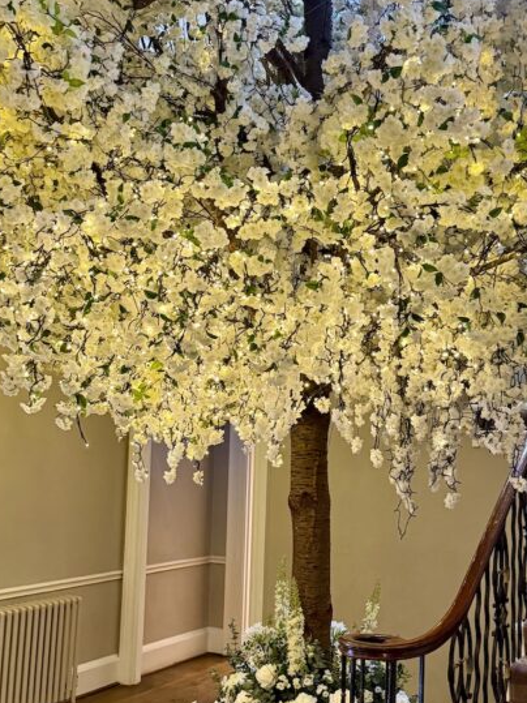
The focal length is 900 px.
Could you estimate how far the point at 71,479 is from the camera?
20.0 ft

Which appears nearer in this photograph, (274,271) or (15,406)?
(274,271)

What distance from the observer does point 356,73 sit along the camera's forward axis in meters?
2.59

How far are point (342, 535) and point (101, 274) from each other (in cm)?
354

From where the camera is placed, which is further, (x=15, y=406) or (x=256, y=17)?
(x=15, y=406)

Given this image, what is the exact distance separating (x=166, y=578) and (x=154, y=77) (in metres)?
5.21

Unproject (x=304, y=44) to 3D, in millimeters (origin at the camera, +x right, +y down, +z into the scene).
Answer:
(121, -892, 2682)

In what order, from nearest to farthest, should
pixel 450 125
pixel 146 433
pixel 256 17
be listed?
pixel 450 125 < pixel 256 17 < pixel 146 433

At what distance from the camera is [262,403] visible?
3.67 metres

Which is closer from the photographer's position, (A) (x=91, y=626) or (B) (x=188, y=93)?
(B) (x=188, y=93)

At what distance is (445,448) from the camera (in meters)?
3.60

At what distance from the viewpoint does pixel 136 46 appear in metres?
2.93

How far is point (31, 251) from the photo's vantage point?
2.98 meters

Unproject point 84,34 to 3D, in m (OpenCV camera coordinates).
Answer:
(-0.52, -0.91, 2.66)

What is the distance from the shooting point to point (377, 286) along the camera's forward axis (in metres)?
2.86

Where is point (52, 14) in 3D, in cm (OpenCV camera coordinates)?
(-52, -83, 228)

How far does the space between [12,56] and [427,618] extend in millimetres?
4634

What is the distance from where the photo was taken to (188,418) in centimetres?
381

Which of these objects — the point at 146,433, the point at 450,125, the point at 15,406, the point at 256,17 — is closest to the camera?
the point at 450,125

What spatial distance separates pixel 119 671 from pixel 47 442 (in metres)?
1.85

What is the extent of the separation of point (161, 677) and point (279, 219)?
200 inches

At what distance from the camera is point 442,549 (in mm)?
5723

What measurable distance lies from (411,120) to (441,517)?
13.0ft
